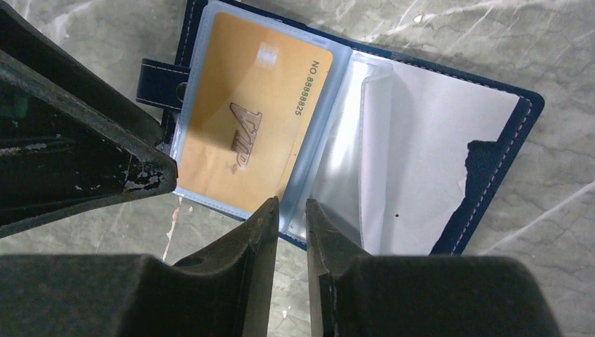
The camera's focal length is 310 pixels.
**side-to-side offset of the tan credit card at (265, 68) from fingertips**
left 1.1 cm

**So how far away from us is the tan credit card at (265, 68) in this picture?**
13.6 cm

